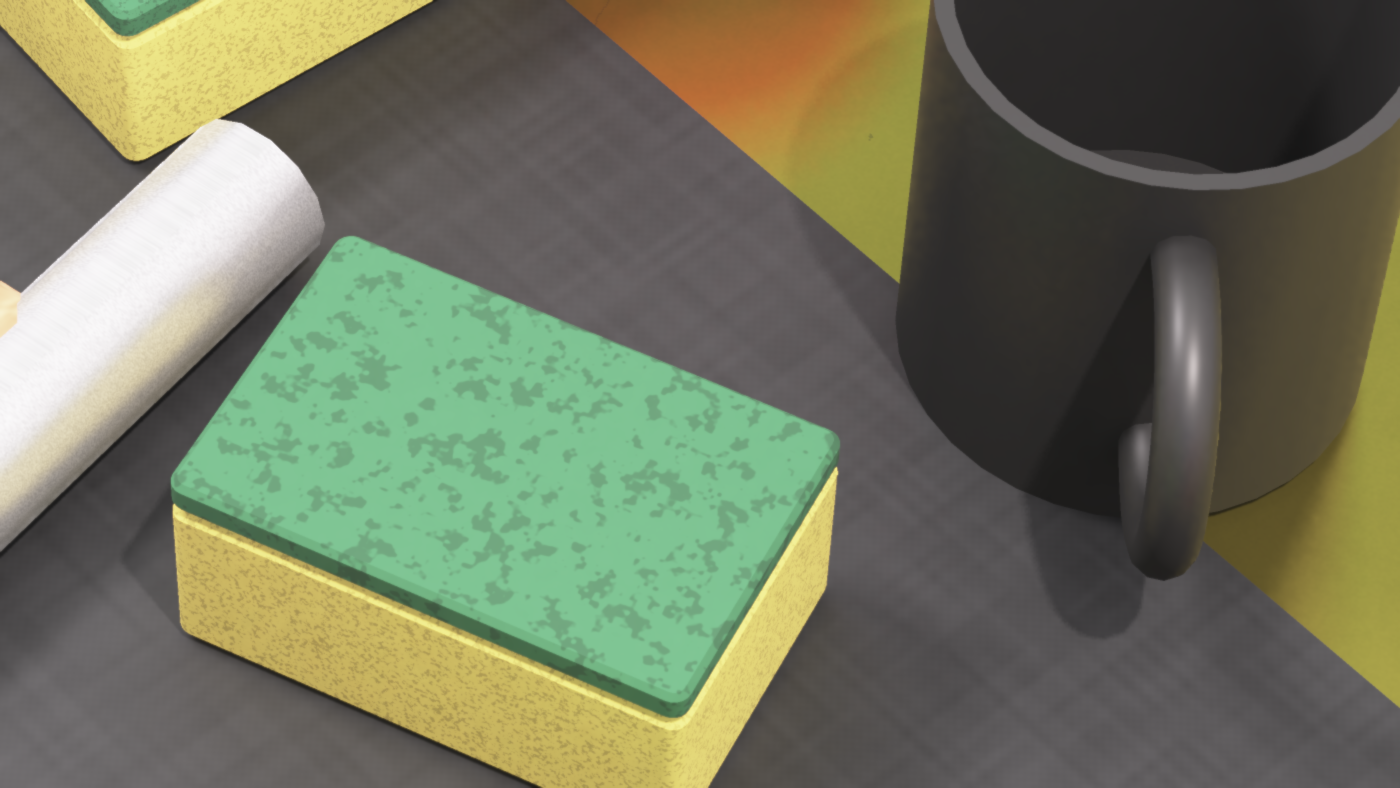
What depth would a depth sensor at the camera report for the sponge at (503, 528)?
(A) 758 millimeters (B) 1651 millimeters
A
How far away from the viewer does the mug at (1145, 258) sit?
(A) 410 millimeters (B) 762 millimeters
B
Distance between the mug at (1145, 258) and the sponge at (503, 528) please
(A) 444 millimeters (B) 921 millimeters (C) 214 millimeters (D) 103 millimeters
D
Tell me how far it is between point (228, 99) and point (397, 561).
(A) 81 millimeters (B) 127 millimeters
B
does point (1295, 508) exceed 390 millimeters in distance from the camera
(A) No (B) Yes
B
